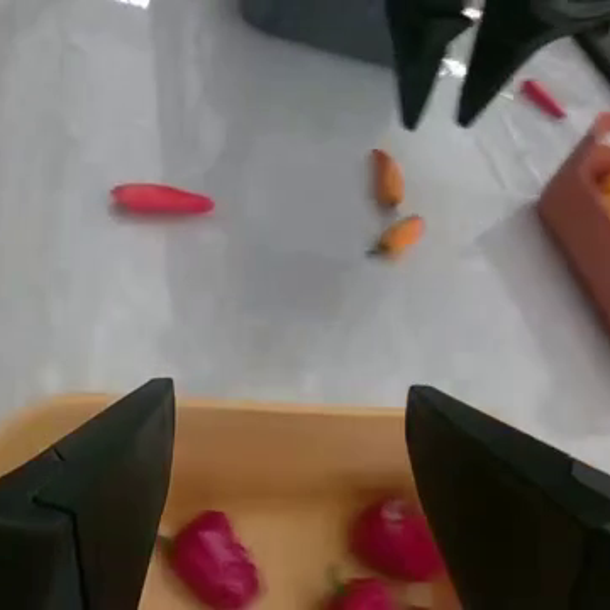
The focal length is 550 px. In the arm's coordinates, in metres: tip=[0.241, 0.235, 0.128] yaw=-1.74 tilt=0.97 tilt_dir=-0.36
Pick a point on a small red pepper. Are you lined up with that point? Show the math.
Small red pepper: at (214, 566)
Spot straight below the gripper: (186, 526)
Offset right in the image ≈ 0.010 m
Offset up in the image ≈ -0.013 m
Image right, in the arm's axes = (cos(yaw), sin(yaw)) = (cos(-1.74), sin(-1.74)) = (-0.168, -0.986)
Image up, in the arm's axes = (-sin(yaw), cos(yaw)) = (0.986, -0.168)
Move = offset right * image right + offset up * image up = 0.010 * (-0.168, -0.986) + (-0.013) * (0.986, -0.168) = (-0.014, -0.008) m
New position = tip + move = (0.241, 0.235) + (-0.014, -0.008) = (0.227, 0.227) m
Length of the move = sqrt((-0.014)^2 + (-0.008)^2) = 0.016 m
Lined up (within 0.02 m)? 0.016 < 0.02, so yes
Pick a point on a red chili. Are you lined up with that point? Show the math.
Red chili: at (143, 197)
Spot straight below the gripper: (186, 526)
Offset right in the image ≈ -0.034 m
Offset up in the image ≈ 0.170 m
Image right, in the arm's axes = (cos(yaw), sin(yaw)) = (cos(-1.74), sin(-1.74)) = (-0.168, -0.986)
Image up, in the arm's axes = (-sin(yaw), cos(yaw)) = (0.986, -0.168)
Move = offset right * image right + offset up * image up = -0.034 * (-0.168, -0.986) + 0.170 * (0.986, -0.168) = (0.173, 0.005) m
New position = tip + move = (0.241, 0.235) + (0.173, 0.005) = (0.414, 0.240) m
Length of the move = sqrt(0.173^2 + 0.005^2) = 0.173 m
Lined up (within 0.02 m)? 0.173 >= 0.02, so no
